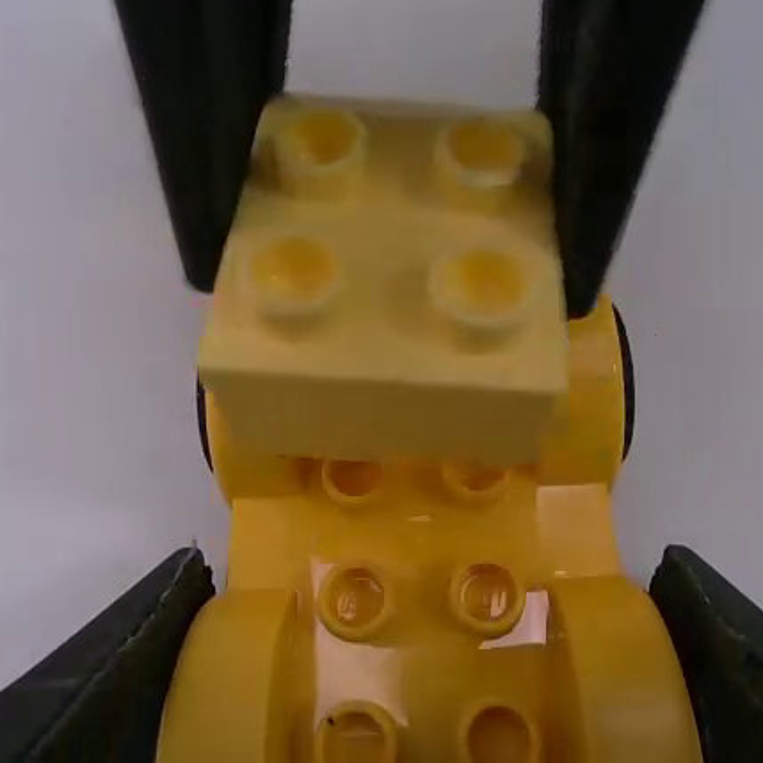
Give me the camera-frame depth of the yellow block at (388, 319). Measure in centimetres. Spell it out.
Seven centimetres.
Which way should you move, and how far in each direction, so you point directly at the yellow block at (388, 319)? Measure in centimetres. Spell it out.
Zero centimetres to the left, four centimetres up.
